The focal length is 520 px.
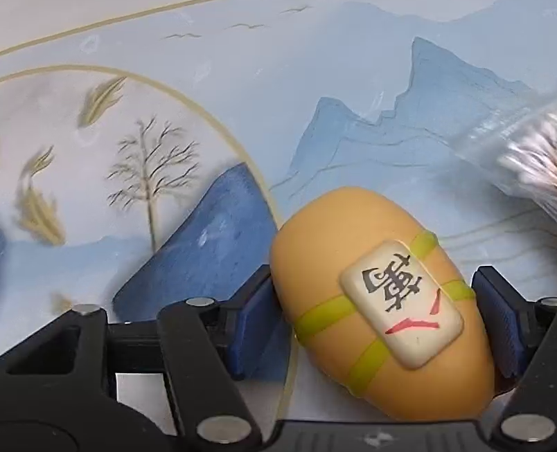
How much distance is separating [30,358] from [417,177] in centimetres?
17.9

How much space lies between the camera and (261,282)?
14.1 cm

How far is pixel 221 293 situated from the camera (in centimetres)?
20.0

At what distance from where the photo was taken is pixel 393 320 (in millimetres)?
116

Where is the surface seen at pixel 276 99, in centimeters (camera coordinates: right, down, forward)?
(-0.2, -5.9, 24.1)

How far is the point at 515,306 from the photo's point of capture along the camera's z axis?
0.108 metres

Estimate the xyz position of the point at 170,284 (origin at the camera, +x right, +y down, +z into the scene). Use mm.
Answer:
(-43, 24, 201)

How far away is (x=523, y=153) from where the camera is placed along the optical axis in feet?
0.562

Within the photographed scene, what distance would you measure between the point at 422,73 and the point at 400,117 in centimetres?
3.3

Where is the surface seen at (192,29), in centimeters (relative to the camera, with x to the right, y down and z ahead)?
(-4.9, -10.4, 26.5)

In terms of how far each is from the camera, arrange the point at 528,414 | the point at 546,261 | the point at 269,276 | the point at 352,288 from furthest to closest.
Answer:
the point at 546,261, the point at 269,276, the point at 352,288, the point at 528,414

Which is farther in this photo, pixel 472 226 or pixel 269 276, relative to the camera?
pixel 472 226

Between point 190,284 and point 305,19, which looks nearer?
point 190,284

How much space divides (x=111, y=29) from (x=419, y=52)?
17.2 centimetres

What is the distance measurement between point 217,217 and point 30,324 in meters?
0.092

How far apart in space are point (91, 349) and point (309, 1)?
0.804 ft

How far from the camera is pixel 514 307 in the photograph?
10.8 cm

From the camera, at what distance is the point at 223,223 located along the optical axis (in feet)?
0.699

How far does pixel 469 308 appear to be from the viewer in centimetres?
12.1

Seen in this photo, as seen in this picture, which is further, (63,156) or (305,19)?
(305,19)

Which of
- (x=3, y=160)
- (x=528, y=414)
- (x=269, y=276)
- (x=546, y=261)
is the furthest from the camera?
(x=3, y=160)

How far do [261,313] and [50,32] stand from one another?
23.0 centimetres

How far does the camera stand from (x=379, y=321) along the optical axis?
0.117m
